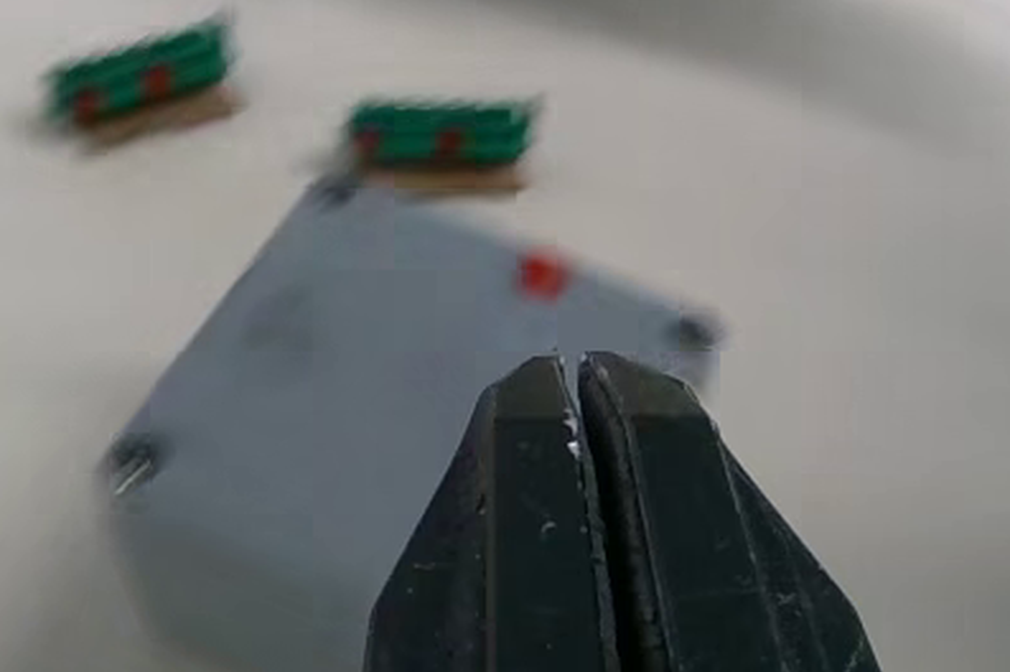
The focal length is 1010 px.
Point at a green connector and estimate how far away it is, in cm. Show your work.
Position in the image: (393, 131)
Edges: (349, 132), (527, 132)
Span in the image = 527 - 349 = 178 px
Real span ≈ 4.5 cm
Distance from the camera = focal length × real span / span in the image = 1010 × 4.5 / 178 = 25.5 cm
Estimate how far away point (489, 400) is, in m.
0.078
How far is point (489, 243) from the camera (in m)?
0.172
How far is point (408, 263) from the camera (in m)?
0.168
